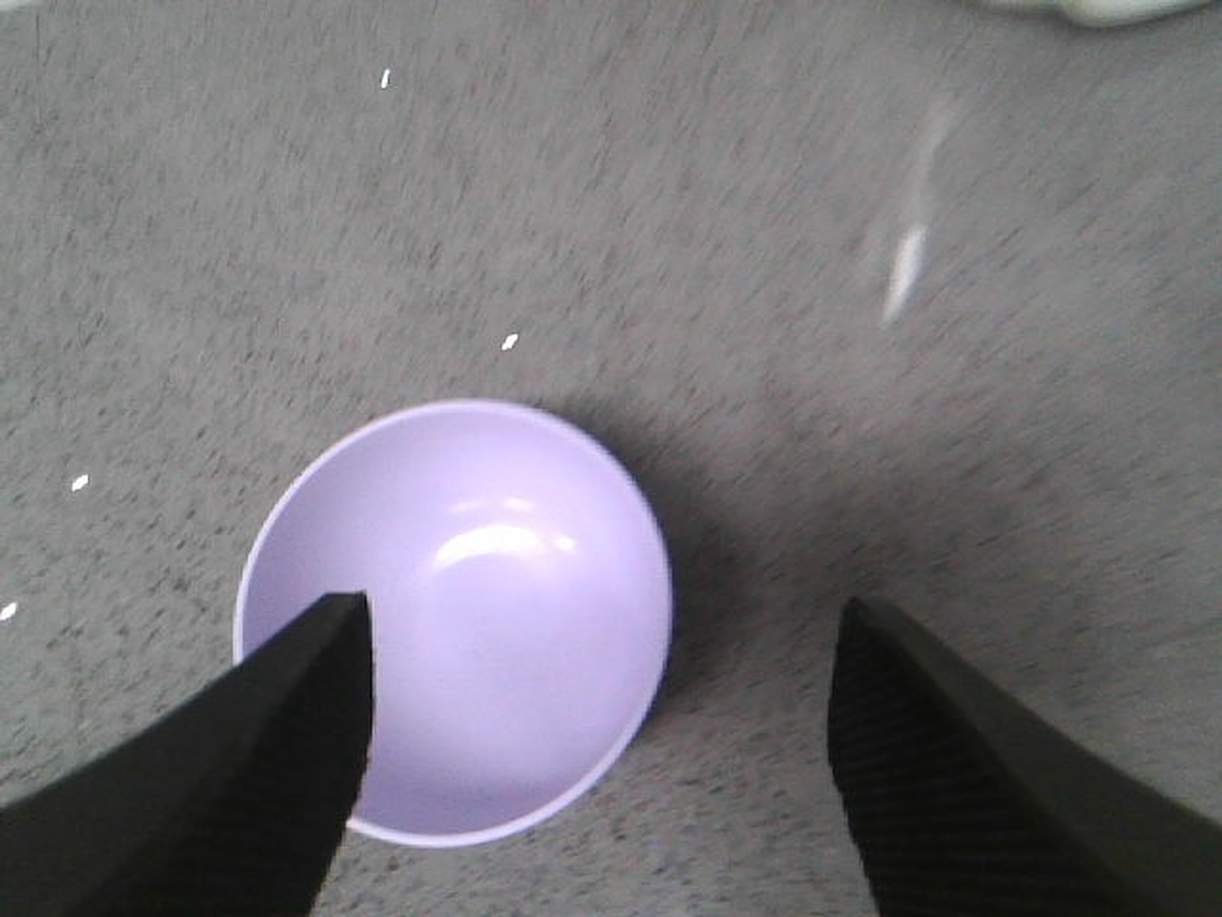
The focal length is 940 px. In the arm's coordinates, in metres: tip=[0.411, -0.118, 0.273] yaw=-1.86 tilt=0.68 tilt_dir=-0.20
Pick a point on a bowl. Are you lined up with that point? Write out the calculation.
Bowl: at (503, 545)
Spot straight below the gripper: (638, 701)
Error right in the image ≈ -0.047 m
Error up in the image ≈ 0.053 m
Image right, in the arm's axes = (cos(yaw), sin(yaw)) = (cos(-1.86), sin(-1.86)) = (-0.285, -0.958)
Image up, in the arm's axes = (-sin(yaw), cos(yaw)) = (0.958, -0.285)
Move = error right × image right + error up × image up = -0.047 × (-0.285, -0.958) + 0.053 × (0.958, -0.285) = (0.064, 0.030) m
Goal = tip + move = (0.411, -0.118) + (0.064, 0.030) = (0.475, -0.088) m
Distance to move = √(0.064² + 0.030²) = 0.071 m
Lined up (within 0.02 m)? 0.071 ≥ 0.02, so no
